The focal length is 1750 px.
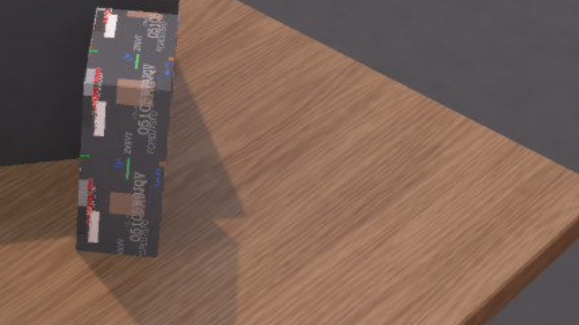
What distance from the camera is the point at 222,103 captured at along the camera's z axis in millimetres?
1467

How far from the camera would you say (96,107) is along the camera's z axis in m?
1.22

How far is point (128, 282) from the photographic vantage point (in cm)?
127.8

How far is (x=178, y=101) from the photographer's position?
1462 mm

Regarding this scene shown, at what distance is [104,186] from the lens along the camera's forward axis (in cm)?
126.1

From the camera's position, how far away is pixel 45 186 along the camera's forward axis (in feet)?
4.44

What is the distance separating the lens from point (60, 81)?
1.33m
